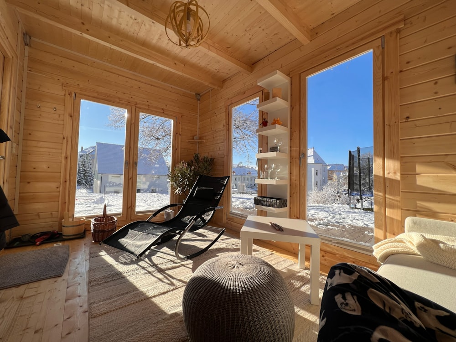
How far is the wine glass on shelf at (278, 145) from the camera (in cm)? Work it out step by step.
Endpoints: (277, 138), (279, 152)
True span ≈ 20.2 cm
Span in the image = √((279 - 277)² + (152 - 138)²) = 14 px
Focal length ≈ 200 px
Depth = focal length · true span / span in the image = 200 · 20.2 / 14 = 288.6 cm
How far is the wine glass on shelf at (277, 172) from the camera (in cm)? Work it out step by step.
Endpoints: (278, 164), (276, 180)
True span ≈ 23.6 cm
Span in the image = √((278 - 276)² + (180 - 164)²) = 16 px
Depth = focal length · true span / span in the image = 200 · 23.6 / 16 = 295.0 cm
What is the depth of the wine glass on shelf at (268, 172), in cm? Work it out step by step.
Endpoints: (266, 164), (268, 179)
True span ≈ 23.2 cm
Span in the image = √((268 - 266)² + (179 - 164)²) = 15 px
Depth = focal length · true span / span in the image = 200 · 23.2 / 15 = 309.3 cm
